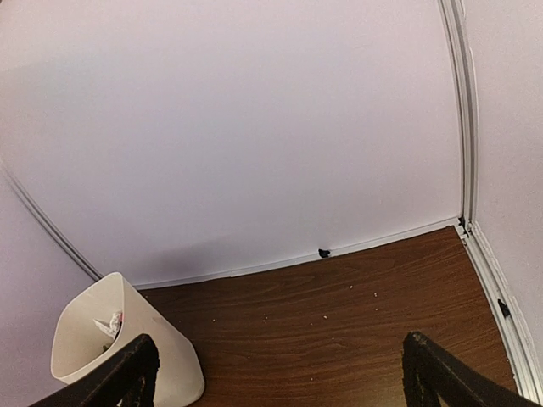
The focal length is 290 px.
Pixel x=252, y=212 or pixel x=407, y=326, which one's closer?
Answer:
pixel x=407, y=326
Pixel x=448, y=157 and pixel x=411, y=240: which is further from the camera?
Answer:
pixel x=411, y=240
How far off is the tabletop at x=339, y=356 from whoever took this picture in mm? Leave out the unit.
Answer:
476
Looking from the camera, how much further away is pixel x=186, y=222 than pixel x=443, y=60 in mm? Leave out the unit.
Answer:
292
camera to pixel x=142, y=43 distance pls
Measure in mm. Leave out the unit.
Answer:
445
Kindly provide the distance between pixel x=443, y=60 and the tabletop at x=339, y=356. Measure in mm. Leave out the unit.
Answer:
576
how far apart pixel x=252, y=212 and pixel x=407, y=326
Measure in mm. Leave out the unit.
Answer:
416
